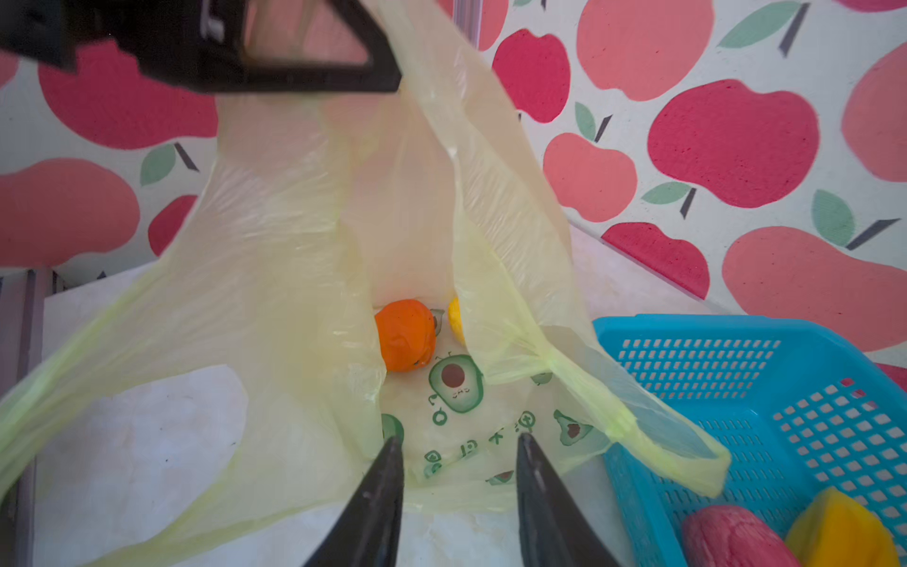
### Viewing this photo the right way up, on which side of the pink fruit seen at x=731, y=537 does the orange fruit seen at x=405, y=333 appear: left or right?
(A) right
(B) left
B

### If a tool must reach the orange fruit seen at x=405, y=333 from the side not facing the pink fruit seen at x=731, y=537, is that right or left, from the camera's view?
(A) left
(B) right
A

